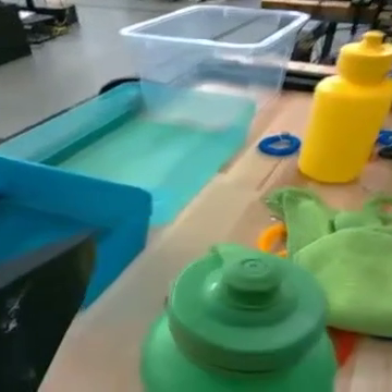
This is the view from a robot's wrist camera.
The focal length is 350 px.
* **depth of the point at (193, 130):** 57.6 cm
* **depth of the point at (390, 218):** 40.0 cm
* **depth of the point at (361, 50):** 37.5 cm
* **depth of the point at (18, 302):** 7.5 cm
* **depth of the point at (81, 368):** 29.0 cm
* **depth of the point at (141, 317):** 32.3 cm
